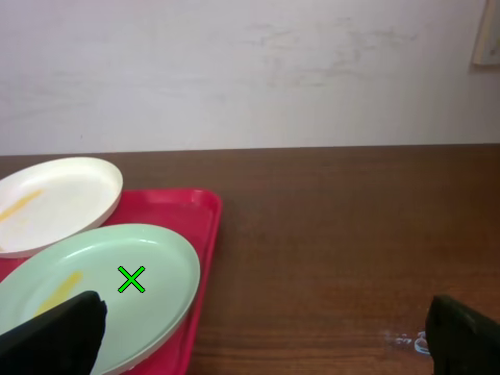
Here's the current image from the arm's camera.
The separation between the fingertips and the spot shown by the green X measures 0.282 m.
